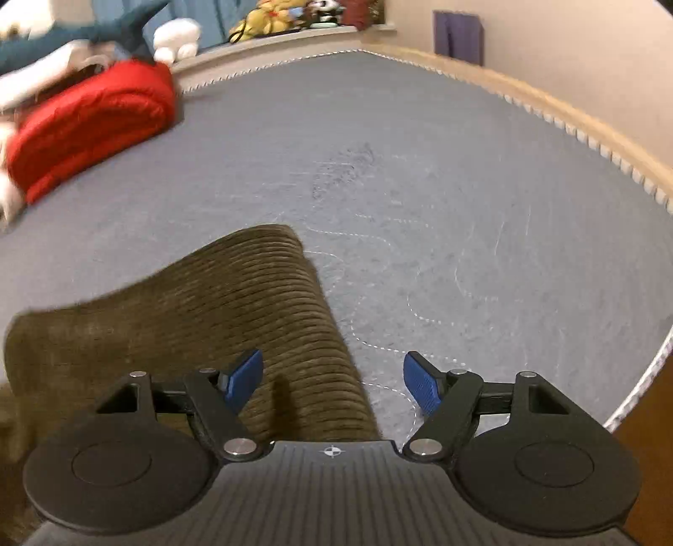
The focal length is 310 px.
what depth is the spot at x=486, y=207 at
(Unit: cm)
35.2 centimetres

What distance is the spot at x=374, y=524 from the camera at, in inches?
1.5 inches

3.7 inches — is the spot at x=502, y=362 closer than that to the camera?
No

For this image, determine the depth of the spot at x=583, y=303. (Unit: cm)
24.4 centimetres

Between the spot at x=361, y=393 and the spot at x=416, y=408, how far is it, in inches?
1.9 inches

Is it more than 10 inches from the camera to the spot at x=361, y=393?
No

